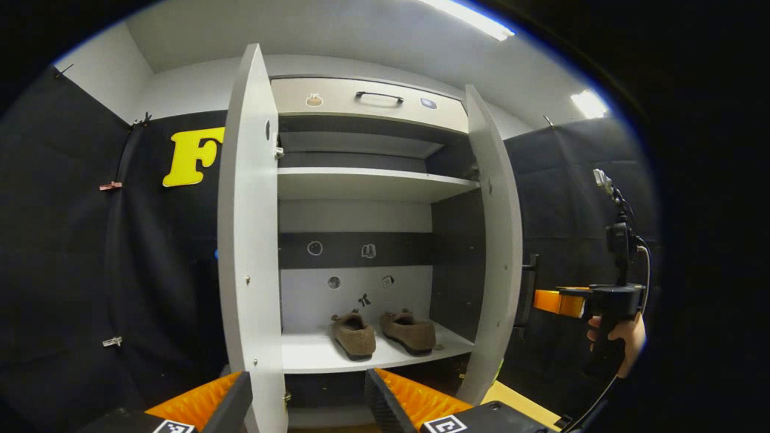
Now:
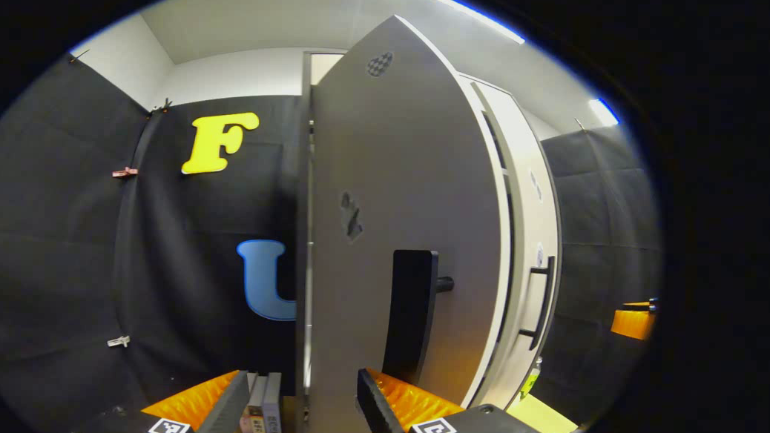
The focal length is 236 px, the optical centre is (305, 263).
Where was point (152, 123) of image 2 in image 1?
[133, 137]
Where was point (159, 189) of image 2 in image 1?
[143, 201]
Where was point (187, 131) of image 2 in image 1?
[166, 145]
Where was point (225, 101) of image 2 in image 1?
[200, 116]
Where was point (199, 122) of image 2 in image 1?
[177, 137]
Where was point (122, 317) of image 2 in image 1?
[114, 320]
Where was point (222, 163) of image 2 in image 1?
[199, 176]
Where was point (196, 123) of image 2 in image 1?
[174, 138]
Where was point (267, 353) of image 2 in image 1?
hidden
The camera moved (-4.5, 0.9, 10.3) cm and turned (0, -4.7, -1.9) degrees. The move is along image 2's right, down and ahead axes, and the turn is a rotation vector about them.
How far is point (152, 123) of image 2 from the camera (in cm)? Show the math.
Match in image 1: (133, 137)
Lens distortion: too large to triangulate
Depth ≈ 70.7 cm
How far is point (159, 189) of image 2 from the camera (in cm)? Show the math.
Match in image 1: (143, 201)
Lens distortion: too large to triangulate
Depth ≈ 75.0 cm
